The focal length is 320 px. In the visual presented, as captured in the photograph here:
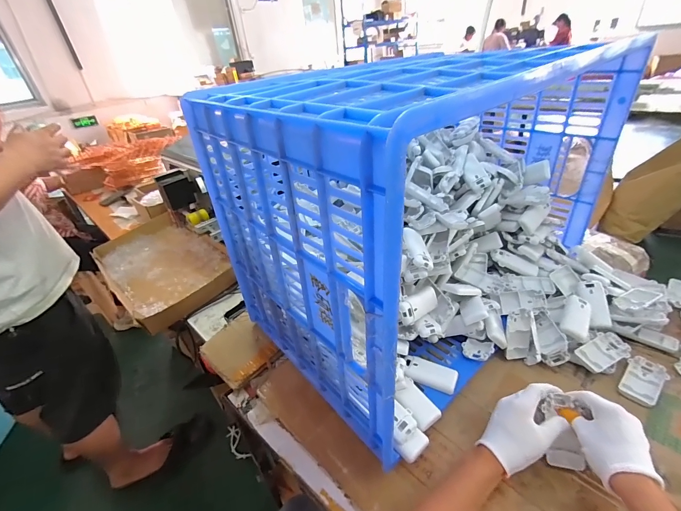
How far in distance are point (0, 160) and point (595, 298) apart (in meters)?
1.19

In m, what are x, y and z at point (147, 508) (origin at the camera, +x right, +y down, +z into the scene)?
(-0.669, 0.876, 1.116)

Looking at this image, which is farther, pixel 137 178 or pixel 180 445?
pixel 137 178

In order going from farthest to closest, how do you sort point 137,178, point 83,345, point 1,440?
point 137,178, point 1,440, point 83,345

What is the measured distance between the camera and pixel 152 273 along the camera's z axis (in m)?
0.91

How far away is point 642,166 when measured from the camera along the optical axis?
5.130ft

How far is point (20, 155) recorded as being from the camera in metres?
0.67

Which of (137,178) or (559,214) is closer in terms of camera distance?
(559,214)

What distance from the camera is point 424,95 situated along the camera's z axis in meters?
0.34

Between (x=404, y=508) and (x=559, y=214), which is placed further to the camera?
(x=559, y=214)

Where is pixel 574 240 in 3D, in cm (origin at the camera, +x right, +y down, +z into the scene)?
(51.7, -3.4, 70.8)

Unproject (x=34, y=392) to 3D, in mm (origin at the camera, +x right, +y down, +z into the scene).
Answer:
(-900, 403, 946)

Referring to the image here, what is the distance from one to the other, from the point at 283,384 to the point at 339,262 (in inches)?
13.22

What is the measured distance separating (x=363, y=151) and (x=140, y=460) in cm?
128.3

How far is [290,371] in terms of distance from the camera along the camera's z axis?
0.60 metres

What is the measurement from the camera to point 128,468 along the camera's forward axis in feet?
3.35

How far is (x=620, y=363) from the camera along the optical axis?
543 millimetres

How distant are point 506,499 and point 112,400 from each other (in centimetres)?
109.2

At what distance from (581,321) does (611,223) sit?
1567 mm

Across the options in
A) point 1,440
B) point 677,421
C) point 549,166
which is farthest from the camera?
point 1,440

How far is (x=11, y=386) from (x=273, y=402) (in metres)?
0.74

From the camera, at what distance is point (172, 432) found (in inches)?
48.12

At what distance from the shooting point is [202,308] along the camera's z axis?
80.0cm
